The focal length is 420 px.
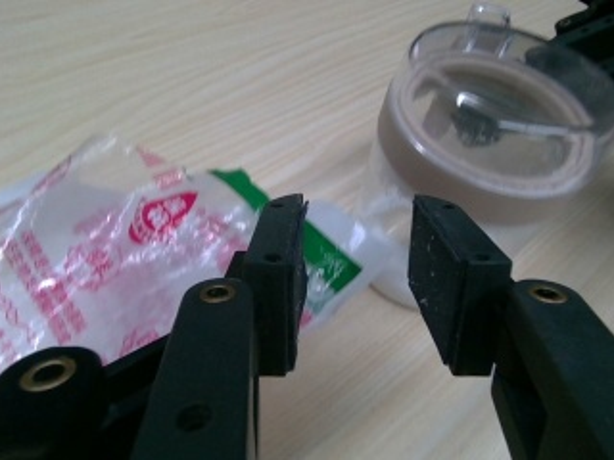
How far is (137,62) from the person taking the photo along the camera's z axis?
0.970 feet

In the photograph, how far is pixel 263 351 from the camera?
0.274 ft

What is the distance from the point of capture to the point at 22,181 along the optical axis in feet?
0.754

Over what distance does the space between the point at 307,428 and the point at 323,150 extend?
16.0cm

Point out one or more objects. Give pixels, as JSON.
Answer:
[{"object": "jar", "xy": [499, 123]}]

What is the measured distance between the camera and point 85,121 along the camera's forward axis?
259 mm

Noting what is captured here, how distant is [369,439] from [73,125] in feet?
0.782

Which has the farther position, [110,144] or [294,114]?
[294,114]

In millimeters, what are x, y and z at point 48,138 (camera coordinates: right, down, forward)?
(-149, -53, 248)

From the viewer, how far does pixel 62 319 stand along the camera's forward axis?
0.147 metres

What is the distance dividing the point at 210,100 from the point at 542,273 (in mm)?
229

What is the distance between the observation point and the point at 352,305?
20.3 cm

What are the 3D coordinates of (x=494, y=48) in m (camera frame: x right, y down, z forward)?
(0.078, -0.075, 0.167)

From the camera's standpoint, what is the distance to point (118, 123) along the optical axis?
260 millimetres

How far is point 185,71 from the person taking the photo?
0.294 metres

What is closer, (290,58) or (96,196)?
(96,196)

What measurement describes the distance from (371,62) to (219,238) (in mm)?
227
